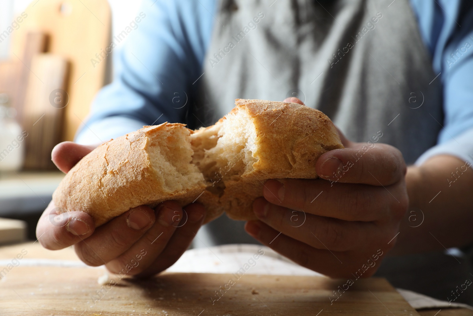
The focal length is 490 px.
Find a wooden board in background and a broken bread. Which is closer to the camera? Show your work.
Wooden board in background: pixel (45, 109), depth ≈ 85.9 cm
Broken bread: pixel (201, 163), depth ≈ 39.5 cm
Depths: 39.5 < 85.9
Closer to the camera: broken bread
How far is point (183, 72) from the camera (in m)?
0.648
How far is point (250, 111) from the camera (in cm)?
35.3
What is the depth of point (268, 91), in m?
0.608
